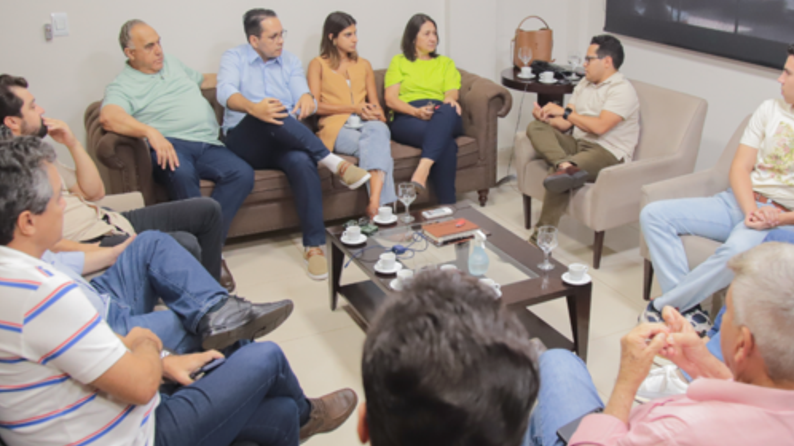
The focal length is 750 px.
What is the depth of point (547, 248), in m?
2.902
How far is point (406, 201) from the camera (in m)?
3.326
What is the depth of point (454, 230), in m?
3.229
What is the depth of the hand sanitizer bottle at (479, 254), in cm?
287.5
